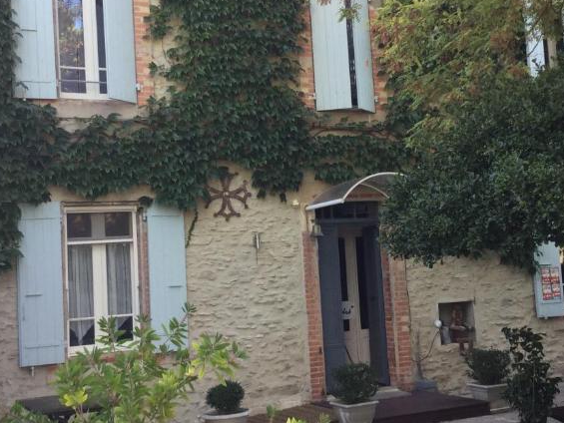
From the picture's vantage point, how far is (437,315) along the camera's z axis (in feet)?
35.9

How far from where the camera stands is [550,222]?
4.98 metres

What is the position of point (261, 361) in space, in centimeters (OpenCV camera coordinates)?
(-24, 179, 995)

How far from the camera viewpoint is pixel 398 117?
1072 centimetres

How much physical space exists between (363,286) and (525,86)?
5594 millimetres

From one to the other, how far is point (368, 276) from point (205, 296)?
2389 millimetres

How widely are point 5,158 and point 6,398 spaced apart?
249cm

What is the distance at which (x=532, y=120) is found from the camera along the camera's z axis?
5466 millimetres

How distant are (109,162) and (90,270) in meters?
1.25

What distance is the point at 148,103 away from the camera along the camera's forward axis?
9.65 m

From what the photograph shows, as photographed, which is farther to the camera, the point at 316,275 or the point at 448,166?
the point at 316,275

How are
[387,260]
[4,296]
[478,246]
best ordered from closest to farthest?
[478,246]
[4,296]
[387,260]

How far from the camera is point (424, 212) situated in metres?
5.97

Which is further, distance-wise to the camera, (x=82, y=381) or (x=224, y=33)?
(x=224, y=33)

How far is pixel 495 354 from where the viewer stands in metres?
10.0

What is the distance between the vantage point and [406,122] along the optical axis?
1079 cm

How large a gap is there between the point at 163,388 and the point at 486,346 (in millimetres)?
8449

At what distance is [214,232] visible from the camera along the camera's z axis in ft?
32.4

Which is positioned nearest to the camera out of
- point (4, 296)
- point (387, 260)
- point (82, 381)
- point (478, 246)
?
point (82, 381)

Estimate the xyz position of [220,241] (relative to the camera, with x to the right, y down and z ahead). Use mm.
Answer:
(-727, 359, 9909)

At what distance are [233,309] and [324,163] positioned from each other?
7.01 ft

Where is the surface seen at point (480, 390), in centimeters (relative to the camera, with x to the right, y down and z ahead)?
(242, 219, 1005)
